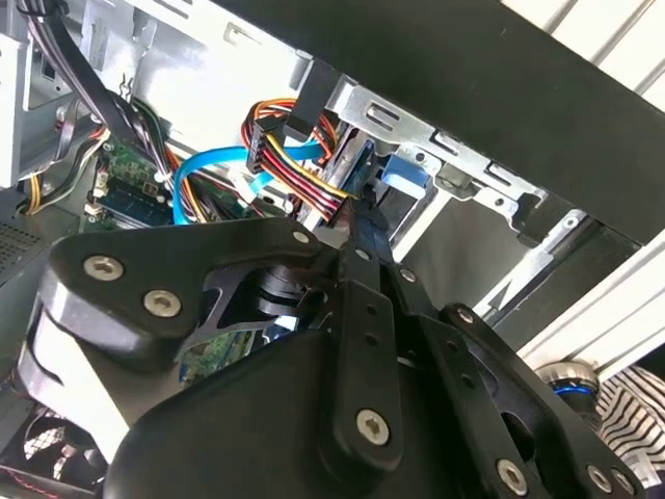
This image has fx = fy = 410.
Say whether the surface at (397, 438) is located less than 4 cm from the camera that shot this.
no
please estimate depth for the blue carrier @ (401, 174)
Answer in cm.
15
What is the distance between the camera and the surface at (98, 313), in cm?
7
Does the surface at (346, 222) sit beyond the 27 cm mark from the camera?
no
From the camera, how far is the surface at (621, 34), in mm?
265
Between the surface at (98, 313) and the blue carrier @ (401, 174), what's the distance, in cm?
11
